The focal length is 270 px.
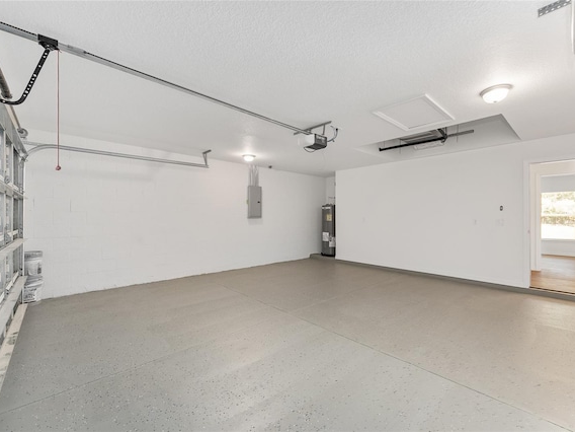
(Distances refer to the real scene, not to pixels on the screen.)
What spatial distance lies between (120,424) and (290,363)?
3.86 feet

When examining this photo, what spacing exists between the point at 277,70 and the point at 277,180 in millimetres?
4812

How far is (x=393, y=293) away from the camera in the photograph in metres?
4.14

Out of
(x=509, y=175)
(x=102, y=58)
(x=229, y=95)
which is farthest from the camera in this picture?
(x=509, y=175)

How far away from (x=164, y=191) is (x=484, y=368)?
17.1 feet

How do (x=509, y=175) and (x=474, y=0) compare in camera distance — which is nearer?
(x=474, y=0)

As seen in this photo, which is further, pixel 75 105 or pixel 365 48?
pixel 75 105

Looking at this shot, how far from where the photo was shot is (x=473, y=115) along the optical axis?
3113 millimetres

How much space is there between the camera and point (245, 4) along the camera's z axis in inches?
60.7

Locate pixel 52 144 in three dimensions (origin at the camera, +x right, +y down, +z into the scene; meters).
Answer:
(-3.38, -1.03, 3.95)

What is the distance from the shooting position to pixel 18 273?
138 inches

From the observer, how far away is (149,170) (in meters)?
4.94

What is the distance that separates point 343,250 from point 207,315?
14.3 feet

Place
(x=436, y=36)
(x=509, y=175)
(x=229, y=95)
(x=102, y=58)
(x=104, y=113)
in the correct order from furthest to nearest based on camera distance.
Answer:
(x=509, y=175) → (x=104, y=113) → (x=229, y=95) → (x=102, y=58) → (x=436, y=36)

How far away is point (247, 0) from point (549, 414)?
9.97ft

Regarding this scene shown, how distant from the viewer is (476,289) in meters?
4.28

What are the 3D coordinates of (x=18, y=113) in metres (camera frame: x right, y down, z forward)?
(-3.13, -1.20, 3.21)

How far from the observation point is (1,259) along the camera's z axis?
1.91 metres

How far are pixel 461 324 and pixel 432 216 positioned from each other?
2.73m

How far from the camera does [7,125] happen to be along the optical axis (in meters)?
2.68

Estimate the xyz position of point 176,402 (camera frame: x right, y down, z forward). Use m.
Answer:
(-0.73, 1.23, 1.79)

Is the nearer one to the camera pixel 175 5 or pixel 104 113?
pixel 175 5

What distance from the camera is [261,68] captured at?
2203mm
